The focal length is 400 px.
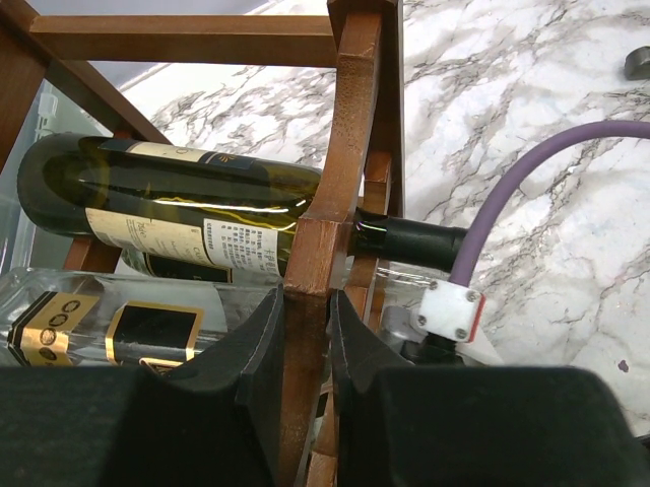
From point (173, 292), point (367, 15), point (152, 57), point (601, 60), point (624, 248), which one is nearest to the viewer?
point (367, 15)

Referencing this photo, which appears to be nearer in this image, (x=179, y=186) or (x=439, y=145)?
(x=179, y=186)

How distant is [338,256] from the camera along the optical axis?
0.142 meters

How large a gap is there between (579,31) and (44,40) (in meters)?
0.500

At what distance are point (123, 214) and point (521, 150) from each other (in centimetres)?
37.1

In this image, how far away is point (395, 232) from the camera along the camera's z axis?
24.0 centimetres

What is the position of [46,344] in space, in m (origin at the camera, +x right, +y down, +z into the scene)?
(-0.154, 0.053, 0.215)

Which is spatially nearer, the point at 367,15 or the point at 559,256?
the point at 367,15

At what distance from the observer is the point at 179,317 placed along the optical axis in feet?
0.743

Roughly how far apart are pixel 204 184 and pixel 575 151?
36.2 centimetres

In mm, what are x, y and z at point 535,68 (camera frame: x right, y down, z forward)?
(226, -197, 430)

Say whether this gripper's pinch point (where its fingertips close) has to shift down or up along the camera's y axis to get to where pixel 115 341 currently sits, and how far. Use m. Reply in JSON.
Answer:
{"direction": "down", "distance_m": 0.032}

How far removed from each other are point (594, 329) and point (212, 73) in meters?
0.514

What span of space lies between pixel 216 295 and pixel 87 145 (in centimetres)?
13.4

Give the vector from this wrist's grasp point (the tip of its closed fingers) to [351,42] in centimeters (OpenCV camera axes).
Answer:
(1.6, -10.2, 1.0)

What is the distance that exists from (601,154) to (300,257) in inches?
15.32

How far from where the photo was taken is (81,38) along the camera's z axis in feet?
0.709

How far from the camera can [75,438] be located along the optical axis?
31mm

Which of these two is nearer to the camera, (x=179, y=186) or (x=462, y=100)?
(x=179, y=186)

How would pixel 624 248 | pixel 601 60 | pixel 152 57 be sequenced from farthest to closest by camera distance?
pixel 601 60, pixel 624 248, pixel 152 57

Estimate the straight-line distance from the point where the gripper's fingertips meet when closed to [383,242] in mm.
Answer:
103

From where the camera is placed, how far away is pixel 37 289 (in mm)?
244

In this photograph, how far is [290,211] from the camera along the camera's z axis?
23.1 centimetres

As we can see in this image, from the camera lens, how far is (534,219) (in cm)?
38.2

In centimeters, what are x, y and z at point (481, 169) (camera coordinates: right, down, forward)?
(15.8, -8.1, 40.7)

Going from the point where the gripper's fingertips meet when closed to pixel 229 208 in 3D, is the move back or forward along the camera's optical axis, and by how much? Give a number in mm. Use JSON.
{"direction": "forward", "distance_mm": 84}

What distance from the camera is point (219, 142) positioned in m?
0.478
